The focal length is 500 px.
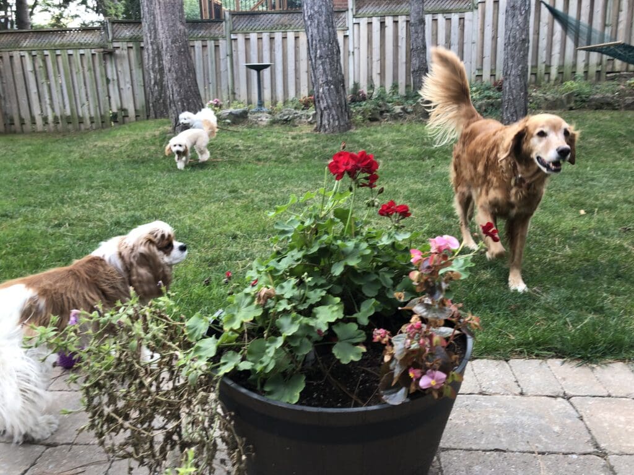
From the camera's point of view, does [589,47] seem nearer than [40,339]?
No

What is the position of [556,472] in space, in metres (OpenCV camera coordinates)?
(0.98, 0.96, 2.06)

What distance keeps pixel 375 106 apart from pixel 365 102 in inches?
21.6

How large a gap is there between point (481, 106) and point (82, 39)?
9015 mm

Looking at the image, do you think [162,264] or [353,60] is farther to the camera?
[353,60]

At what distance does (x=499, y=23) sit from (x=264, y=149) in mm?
5704

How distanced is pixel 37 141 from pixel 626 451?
1153cm

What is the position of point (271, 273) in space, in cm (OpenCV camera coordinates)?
(-18, 14, 197)

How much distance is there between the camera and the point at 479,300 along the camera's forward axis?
3.49 meters

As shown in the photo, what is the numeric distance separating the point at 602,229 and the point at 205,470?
4.38 meters

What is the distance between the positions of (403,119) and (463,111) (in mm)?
5114

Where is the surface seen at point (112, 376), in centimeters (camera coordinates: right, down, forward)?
(-71, 49, 176)

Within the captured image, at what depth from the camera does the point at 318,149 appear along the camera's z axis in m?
8.16

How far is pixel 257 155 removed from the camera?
822 cm

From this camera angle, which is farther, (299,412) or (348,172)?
(348,172)

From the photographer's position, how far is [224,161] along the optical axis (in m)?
8.03

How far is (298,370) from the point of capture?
1730 millimetres

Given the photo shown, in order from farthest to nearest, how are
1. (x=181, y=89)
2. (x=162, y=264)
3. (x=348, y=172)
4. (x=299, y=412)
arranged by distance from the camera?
(x=181, y=89) > (x=162, y=264) > (x=348, y=172) > (x=299, y=412)

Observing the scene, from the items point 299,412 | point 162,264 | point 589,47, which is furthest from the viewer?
point 589,47

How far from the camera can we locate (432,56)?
4715 millimetres

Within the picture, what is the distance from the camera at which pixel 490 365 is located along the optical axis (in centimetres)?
283

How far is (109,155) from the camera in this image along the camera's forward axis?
870 centimetres

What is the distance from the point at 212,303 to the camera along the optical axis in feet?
11.2
